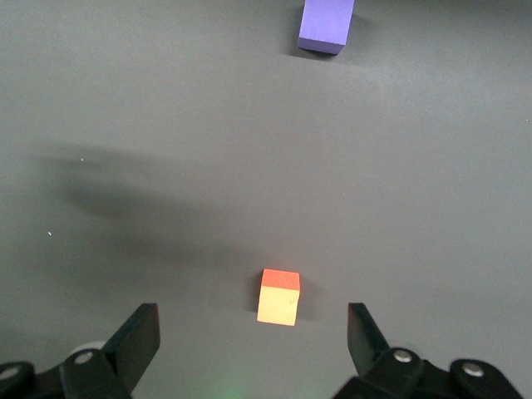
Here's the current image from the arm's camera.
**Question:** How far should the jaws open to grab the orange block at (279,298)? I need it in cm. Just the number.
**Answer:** 6.0

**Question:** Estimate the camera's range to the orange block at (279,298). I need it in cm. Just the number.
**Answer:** 49.5

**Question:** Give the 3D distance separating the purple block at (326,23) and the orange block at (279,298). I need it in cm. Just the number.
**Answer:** 38.9

